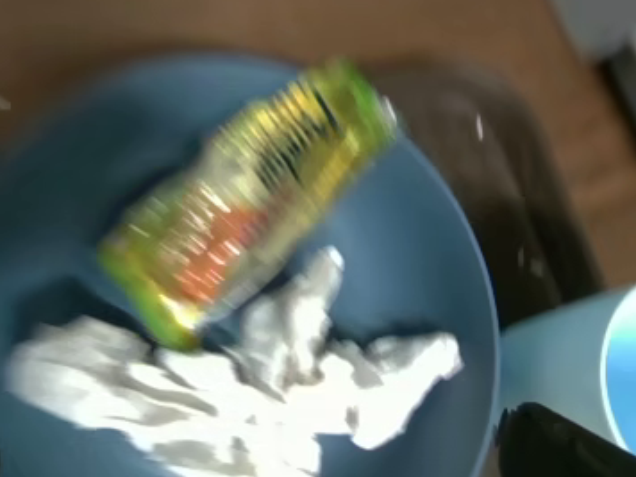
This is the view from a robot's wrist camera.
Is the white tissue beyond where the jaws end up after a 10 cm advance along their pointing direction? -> No.
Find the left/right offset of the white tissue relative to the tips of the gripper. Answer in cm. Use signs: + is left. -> +0.6
